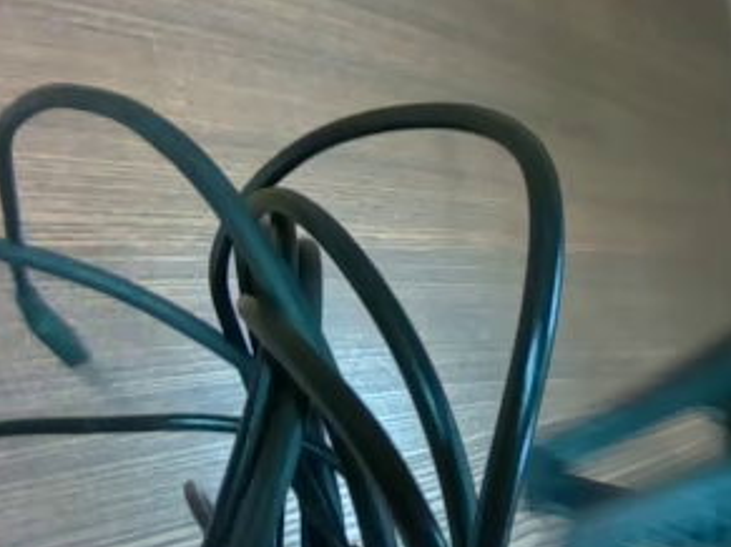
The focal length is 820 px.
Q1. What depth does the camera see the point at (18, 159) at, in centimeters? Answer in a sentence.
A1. In camera coordinates, the point at (18, 159) has a depth of 35.6 centimeters.

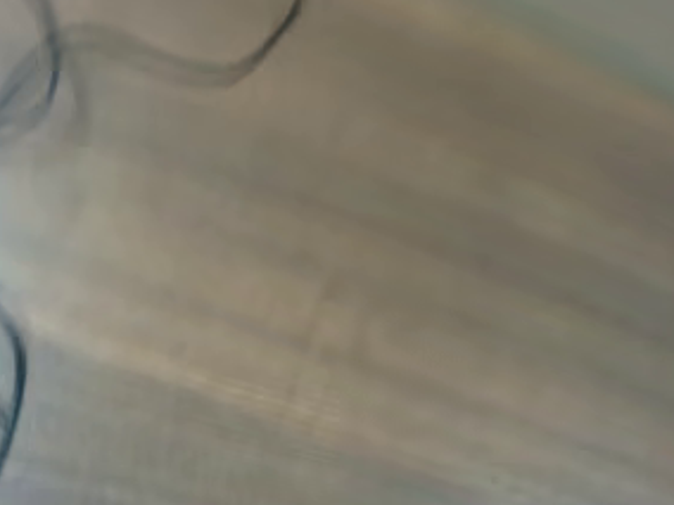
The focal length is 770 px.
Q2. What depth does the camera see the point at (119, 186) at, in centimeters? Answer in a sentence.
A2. In camera coordinates, the point at (119, 186) has a depth of 49.3 centimeters.

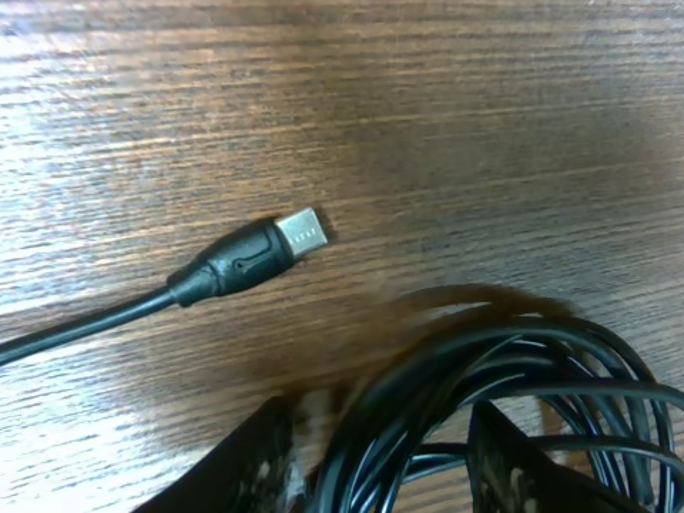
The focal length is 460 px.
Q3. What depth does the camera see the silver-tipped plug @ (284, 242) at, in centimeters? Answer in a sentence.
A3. In camera coordinates, the silver-tipped plug @ (284, 242) has a depth of 8.8 centimeters.

